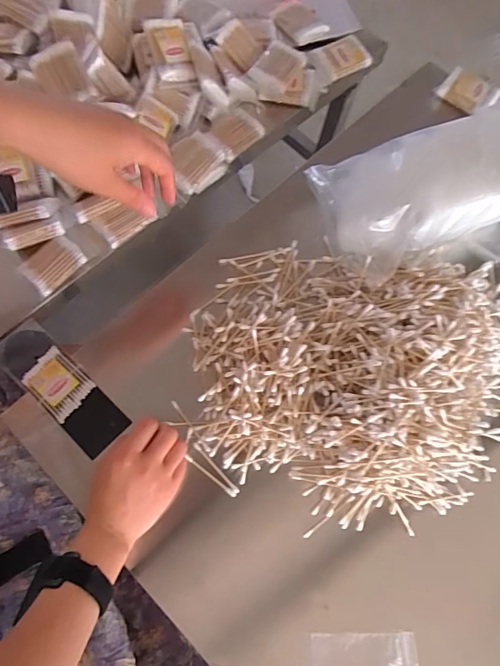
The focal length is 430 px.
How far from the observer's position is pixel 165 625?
45.0cm

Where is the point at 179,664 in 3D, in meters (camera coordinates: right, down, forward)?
(-0.076, 0.365, 0.413)

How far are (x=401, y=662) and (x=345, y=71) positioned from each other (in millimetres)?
785

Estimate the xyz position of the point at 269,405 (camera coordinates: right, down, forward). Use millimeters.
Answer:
(20, 85, 469)

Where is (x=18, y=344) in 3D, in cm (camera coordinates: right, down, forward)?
(-27.7, 1.8, 48.9)

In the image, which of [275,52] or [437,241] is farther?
[275,52]

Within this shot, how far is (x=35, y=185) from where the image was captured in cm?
55.7

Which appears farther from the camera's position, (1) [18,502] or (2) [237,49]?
(2) [237,49]

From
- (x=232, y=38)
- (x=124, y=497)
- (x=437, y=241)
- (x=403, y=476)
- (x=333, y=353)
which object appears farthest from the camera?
(x=232, y=38)

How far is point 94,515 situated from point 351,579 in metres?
0.58

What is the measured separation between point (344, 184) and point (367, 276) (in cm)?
12.0

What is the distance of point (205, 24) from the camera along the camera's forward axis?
67.2 cm

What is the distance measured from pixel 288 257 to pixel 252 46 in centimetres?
35.0

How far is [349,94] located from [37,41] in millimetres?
503

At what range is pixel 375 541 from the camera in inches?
31.49

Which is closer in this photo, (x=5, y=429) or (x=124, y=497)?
(x=124, y=497)

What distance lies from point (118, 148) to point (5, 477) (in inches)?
14.24

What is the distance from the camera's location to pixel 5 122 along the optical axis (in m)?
0.31

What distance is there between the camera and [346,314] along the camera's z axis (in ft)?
1.66

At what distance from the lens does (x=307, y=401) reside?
0.47 m

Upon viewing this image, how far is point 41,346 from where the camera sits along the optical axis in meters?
0.49

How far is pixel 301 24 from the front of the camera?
736mm

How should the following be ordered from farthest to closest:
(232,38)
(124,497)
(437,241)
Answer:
1. (232,38)
2. (437,241)
3. (124,497)
